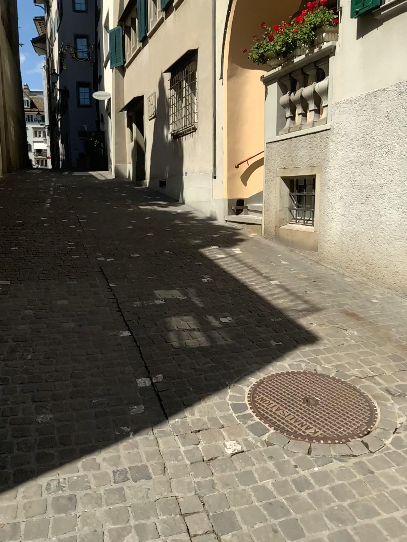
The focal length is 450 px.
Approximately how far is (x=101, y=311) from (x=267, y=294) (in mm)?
1601

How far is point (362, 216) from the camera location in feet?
15.6

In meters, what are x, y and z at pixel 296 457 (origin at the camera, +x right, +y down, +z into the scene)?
(0.45, 0.91, 2.18)

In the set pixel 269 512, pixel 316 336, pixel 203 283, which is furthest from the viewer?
pixel 203 283

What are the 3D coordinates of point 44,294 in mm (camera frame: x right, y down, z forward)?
(-1516, 236, 4293)

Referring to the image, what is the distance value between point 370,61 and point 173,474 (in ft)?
14.3

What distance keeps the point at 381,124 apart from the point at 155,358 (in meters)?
3.13

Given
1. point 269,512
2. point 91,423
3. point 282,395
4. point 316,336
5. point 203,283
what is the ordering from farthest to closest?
point 203,283 → point 316,336 → point 282,395 → point 91,423 → point 269,512

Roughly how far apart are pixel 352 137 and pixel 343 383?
9.88 feet

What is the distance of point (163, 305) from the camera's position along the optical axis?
4.15 meters

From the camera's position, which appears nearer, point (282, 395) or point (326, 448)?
point (326, 448)

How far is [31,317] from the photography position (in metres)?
3.73

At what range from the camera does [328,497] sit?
193 centimetres

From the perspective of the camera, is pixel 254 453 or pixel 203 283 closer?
pixel 254 453

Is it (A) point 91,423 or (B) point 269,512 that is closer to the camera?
(B) point 269,512

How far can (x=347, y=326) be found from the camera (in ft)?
12.1

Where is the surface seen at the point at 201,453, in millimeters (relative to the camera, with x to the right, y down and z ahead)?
(-14, 893, 2197)

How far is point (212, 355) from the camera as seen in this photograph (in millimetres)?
3195

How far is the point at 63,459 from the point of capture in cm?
209

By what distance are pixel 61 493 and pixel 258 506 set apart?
82 cm

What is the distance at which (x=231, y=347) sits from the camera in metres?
3.33

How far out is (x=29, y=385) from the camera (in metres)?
2.70

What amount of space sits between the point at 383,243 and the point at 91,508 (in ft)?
12.1
